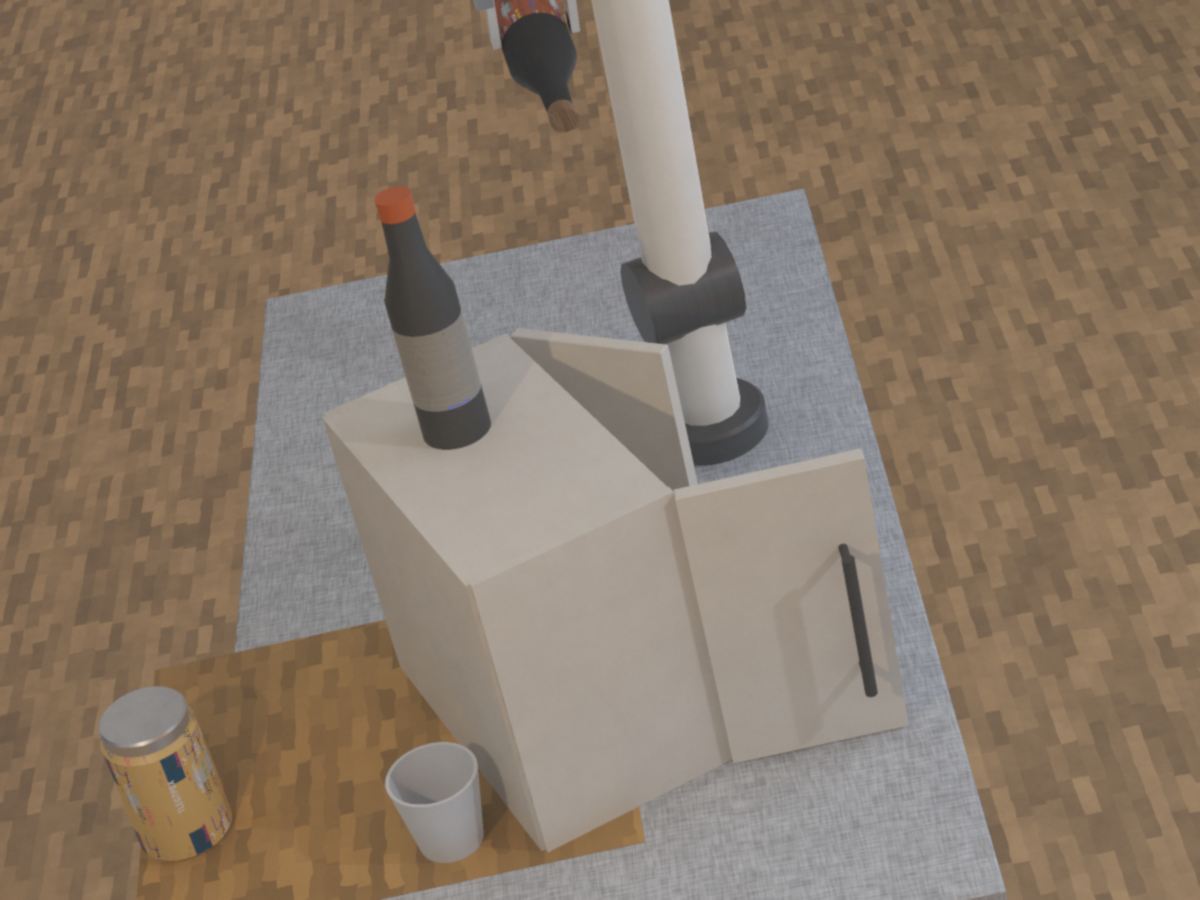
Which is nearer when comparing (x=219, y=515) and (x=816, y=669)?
(x=816, y=669)

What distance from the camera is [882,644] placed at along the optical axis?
6.831 ft

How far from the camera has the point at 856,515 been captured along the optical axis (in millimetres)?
2006

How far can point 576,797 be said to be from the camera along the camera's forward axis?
208.4cm

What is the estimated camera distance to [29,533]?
4271 mm

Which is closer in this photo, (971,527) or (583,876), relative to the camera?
(583,876)

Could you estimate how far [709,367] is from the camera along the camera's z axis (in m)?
2.477

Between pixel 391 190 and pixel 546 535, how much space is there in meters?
0.307

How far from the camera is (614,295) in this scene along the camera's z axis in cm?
282.8

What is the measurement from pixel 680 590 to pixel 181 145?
3.614 m

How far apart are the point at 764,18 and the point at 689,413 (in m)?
3.012

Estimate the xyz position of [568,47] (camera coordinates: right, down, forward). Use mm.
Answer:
(-34, -432, 2666)

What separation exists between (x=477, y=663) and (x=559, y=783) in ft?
0.436

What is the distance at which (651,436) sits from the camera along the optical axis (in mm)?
2227

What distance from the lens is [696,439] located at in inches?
98.38

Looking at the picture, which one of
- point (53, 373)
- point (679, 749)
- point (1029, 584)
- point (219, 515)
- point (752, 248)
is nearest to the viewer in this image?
point (679, 749)

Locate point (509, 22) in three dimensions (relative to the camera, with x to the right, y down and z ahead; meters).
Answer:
(-0.098, -0.464, 2.691)
